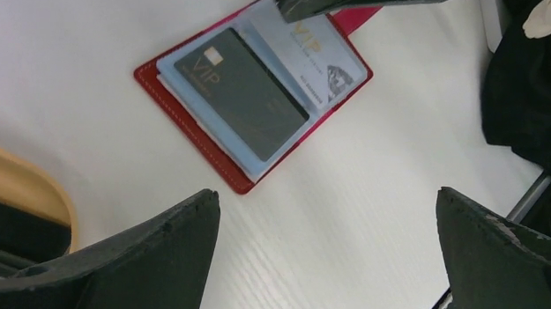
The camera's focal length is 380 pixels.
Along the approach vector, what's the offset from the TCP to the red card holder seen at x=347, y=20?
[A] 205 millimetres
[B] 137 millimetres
A

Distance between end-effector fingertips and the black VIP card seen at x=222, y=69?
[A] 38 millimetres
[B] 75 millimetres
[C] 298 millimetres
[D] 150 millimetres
D

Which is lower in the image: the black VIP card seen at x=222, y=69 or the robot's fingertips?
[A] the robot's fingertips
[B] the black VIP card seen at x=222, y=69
A

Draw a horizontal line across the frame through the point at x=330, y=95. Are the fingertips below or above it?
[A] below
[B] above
A

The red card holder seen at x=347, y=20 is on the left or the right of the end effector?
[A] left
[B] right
B

